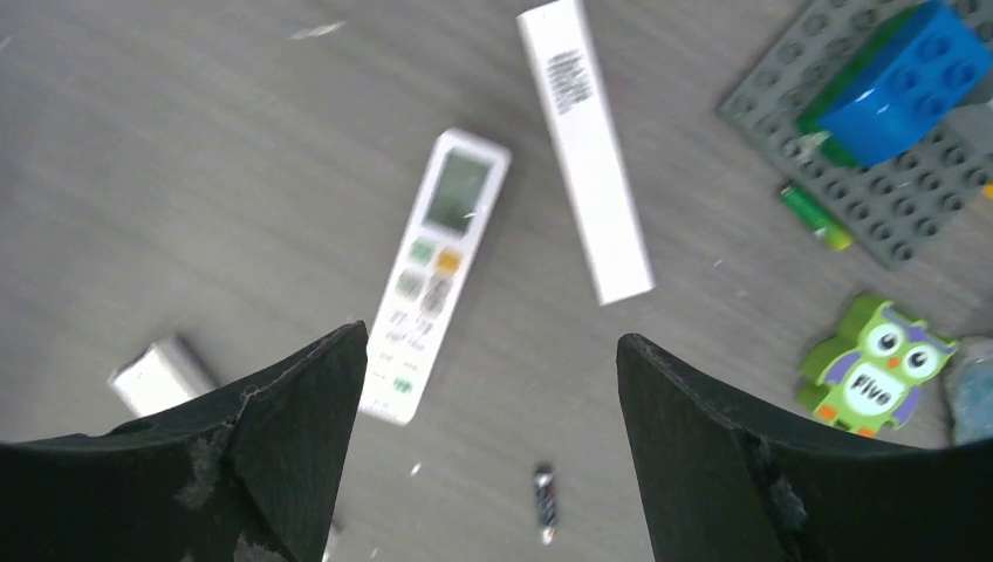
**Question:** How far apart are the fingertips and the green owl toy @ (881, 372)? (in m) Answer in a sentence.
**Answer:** The straight-line distance between the gripper tips and the green owl toy @ (881, 372) is 0.229m.

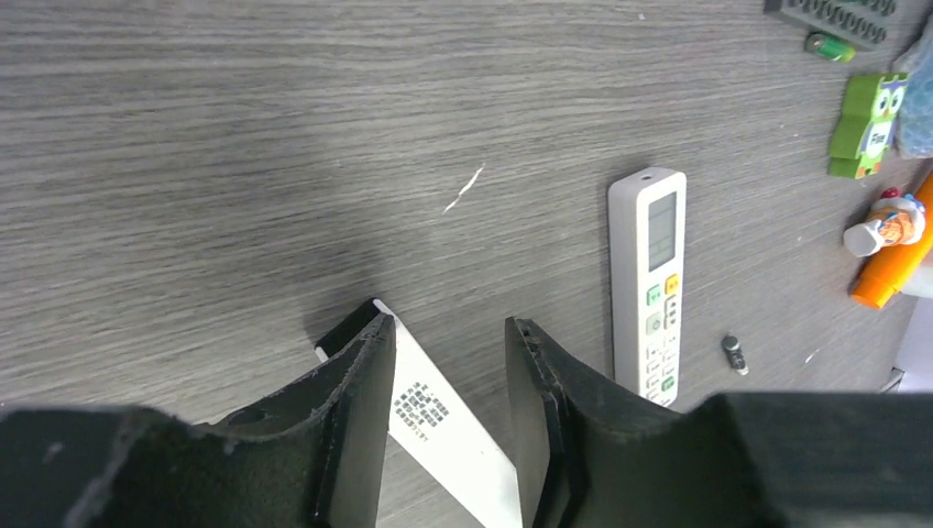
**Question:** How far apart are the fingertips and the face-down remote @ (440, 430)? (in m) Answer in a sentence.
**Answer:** The straight-line distance between the gripper tips and the face-down remote @ (440, 430) is 0.060m.

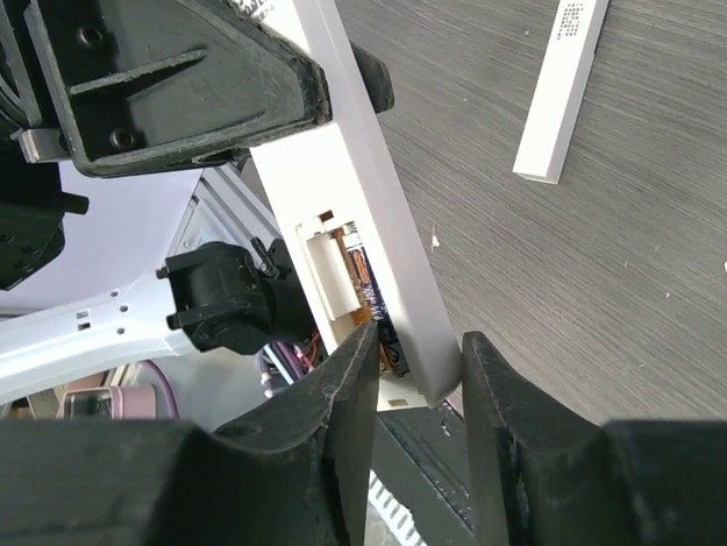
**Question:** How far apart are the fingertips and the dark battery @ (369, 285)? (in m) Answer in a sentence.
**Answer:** The straight-line distance between the gripper tips and the dark battery @ (369, 285) is 0.023m.

